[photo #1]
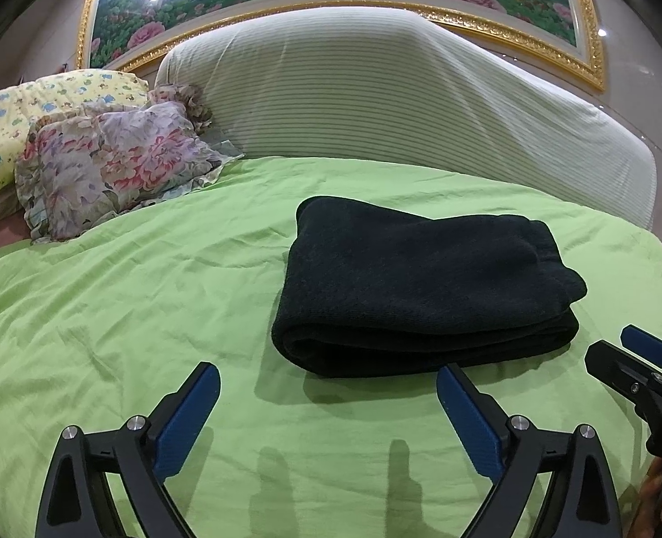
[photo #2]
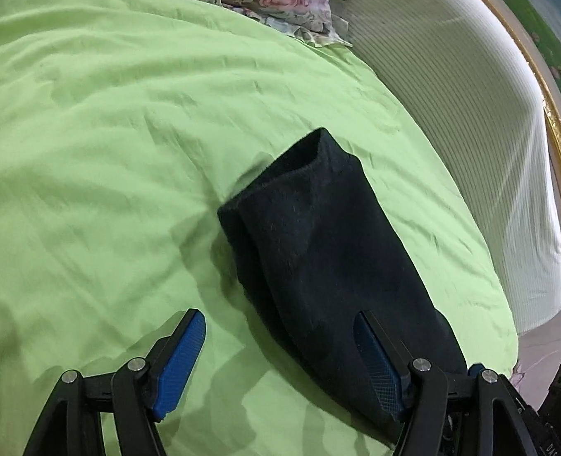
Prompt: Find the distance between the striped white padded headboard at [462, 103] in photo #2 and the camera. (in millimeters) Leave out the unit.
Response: 393

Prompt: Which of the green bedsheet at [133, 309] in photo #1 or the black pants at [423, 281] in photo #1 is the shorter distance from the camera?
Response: black pants

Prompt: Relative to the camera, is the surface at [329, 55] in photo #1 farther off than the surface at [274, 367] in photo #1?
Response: yes

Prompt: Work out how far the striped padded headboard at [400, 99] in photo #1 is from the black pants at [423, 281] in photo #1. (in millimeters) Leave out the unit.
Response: 444

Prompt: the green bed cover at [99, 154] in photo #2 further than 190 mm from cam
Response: no

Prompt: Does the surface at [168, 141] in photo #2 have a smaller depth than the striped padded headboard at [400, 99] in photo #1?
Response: yes

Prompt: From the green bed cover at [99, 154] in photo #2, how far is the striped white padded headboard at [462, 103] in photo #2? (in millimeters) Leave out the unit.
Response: 604

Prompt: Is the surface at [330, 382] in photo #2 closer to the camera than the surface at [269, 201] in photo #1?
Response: yes

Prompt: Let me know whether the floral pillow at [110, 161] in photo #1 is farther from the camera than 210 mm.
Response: yes

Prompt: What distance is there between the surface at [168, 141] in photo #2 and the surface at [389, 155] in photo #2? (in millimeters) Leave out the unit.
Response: 325

